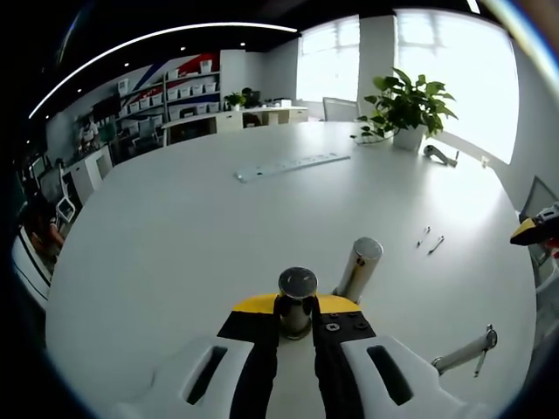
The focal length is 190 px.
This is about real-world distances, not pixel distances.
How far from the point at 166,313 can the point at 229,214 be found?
153 millimetres

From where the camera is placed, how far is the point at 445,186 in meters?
0.363

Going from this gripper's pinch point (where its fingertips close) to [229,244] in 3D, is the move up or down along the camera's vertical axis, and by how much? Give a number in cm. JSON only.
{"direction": "up", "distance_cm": 2.4}

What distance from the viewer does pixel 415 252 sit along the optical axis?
0.185 meters

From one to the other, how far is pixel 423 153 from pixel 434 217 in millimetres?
610

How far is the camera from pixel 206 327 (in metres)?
0.115

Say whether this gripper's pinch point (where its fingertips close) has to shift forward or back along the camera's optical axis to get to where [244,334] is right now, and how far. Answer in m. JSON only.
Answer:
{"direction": "back", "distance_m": 0.052}

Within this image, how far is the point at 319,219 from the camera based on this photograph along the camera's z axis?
23.6 centimetres

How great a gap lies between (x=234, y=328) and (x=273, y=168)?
1.116 feet

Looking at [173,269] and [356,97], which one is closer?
[173,269]

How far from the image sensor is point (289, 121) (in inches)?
111.24

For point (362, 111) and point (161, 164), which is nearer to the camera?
point (161, 164)

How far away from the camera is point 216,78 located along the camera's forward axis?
11.806 ft

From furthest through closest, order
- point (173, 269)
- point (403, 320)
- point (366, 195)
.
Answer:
1. point (366, 195)
2. point (173, 269)
3. point (403, 320)

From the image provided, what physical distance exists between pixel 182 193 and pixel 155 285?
0.194m

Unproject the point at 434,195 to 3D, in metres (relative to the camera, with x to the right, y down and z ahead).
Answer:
(0.305, -0.037, 0.311)

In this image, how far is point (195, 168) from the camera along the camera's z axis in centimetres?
38.7

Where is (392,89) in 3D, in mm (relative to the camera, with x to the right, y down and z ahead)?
(415, -514, 555)

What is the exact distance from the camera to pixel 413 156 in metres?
0.563

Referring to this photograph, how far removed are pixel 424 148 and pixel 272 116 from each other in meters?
3.132

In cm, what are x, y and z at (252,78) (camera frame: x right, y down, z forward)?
(-111.7, -378.7, 412.1)

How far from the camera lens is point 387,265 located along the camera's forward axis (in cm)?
17.2

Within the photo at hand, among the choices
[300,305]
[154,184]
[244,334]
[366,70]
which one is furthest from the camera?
[366,70]

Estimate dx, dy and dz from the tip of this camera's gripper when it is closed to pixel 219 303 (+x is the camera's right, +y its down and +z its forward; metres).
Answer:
(-0.065, 0.018, 0.020)

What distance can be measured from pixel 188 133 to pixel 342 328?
16.624 feet

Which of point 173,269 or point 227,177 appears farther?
point 227,177

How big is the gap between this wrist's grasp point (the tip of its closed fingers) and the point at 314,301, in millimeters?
23
